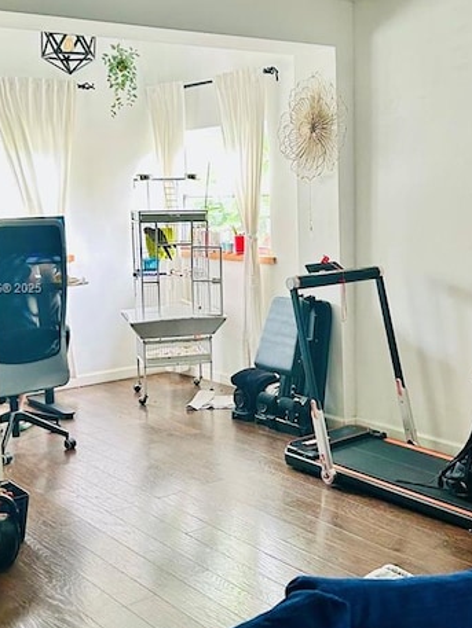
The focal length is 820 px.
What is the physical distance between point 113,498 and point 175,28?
7.62 feet

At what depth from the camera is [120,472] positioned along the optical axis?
177 inches

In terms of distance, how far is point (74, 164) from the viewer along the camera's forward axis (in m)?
6.33

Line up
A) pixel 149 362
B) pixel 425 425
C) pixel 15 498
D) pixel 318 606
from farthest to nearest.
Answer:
1. pixel 149 362
2. pixel 425 425
3. pixel 15 498
4. pixel 318 606

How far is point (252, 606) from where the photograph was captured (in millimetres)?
2969

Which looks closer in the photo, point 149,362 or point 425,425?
point 425,425

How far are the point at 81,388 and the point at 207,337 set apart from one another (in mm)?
1118

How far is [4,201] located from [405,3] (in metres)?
3.20

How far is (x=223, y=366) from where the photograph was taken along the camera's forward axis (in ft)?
21.1

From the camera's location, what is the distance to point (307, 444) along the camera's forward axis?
14.6ft

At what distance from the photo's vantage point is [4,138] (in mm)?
5886

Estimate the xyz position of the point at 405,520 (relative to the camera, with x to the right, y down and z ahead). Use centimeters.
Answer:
(75, 92, 364)

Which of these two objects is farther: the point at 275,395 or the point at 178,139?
the point at 178,139

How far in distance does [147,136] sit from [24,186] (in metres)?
1.16

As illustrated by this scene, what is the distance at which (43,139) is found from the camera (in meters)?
6.05

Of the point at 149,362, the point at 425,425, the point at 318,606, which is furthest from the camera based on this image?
the point at 149,362

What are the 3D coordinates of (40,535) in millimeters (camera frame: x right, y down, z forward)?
(-855, 974, 3742)

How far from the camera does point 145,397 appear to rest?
591cm

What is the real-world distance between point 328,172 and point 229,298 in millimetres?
1745

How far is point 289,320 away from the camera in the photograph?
17.4ft

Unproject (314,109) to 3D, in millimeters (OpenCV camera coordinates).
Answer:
(460, -1202, 4768)

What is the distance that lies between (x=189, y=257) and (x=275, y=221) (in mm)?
1014

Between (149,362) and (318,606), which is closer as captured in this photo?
(318,606)
